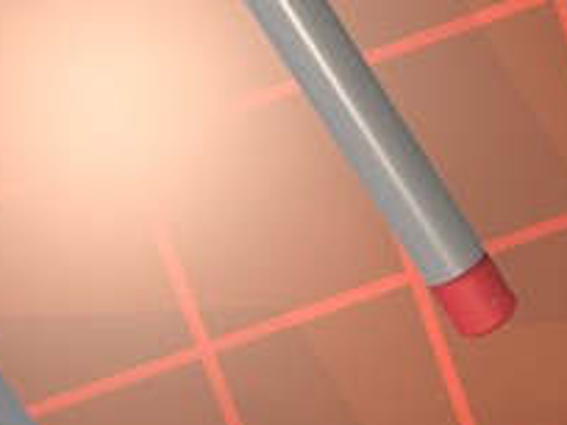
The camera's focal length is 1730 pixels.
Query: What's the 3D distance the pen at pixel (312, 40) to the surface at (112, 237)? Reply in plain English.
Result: Best guess: 1.6 inches.
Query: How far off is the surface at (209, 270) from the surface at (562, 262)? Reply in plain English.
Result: Estimated: 1.9 inches.
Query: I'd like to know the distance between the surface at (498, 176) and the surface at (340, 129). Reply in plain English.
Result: Looks like 1.0 inches.
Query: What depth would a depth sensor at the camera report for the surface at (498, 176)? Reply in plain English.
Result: Close to 9.5 inches.
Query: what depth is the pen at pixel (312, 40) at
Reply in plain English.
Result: Depth: 8.9 inches.
